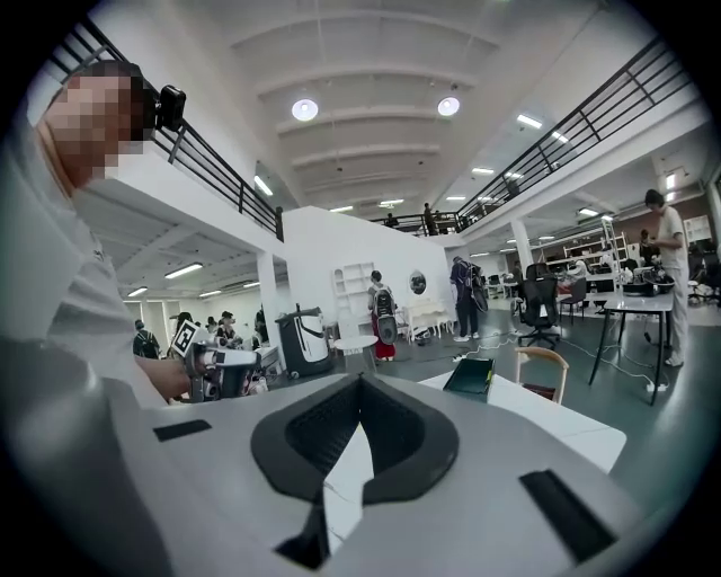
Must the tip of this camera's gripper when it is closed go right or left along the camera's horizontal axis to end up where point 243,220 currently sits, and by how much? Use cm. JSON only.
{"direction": "left", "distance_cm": 183.2}

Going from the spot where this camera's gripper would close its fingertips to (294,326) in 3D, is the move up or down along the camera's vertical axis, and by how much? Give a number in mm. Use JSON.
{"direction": "down", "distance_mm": 472}

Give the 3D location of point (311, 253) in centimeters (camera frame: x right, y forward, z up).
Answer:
(-111.3, 376.1, 89.6)

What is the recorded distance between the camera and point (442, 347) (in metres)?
2.697

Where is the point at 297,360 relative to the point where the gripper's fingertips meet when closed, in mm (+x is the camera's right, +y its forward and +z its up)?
(-953, 2338, -997)

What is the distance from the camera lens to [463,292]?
277.6 cm

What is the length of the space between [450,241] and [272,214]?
5.501m

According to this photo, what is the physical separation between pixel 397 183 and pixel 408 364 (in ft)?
23.835

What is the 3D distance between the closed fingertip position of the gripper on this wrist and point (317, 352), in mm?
2673

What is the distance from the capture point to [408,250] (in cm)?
383.1

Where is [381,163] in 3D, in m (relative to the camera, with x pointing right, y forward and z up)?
(0.790, 5.454, 4.784)

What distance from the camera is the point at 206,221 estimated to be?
150.5 cm

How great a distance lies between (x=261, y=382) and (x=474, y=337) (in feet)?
11.756

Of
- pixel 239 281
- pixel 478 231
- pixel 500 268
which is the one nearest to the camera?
pixel 478 231

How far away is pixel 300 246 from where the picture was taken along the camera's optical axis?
12.394ft

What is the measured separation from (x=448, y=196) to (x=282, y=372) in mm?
9465

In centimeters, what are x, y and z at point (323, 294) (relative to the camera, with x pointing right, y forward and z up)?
(-80.3, 371.3, -5.8)

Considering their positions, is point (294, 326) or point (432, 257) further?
point (432, 257)

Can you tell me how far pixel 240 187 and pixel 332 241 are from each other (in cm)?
215.3

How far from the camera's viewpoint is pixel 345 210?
7836 millimetres

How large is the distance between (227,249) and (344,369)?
10.616 feet

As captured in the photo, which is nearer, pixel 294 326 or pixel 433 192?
pixel 294 326

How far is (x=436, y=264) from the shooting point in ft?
12.772

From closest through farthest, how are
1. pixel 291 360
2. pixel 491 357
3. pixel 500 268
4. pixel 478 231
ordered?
1. pixel 491 357
2. pixel 291 360
3. pixel 478 231
4. pixel 500 268

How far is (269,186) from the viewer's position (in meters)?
4.959

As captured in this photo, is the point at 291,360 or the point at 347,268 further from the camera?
the point at 347,268

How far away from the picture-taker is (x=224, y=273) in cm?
417.9
